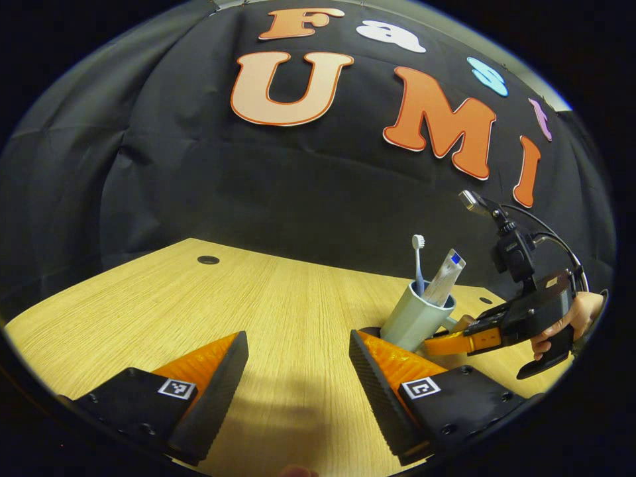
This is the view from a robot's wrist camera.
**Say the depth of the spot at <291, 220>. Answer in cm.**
54.1

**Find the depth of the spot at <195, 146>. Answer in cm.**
45.1

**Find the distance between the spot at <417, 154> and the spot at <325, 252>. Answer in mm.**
393

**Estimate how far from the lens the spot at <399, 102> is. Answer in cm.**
40.2

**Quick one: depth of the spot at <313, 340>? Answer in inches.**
9.7

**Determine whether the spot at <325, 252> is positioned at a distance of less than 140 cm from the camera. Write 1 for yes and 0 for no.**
1

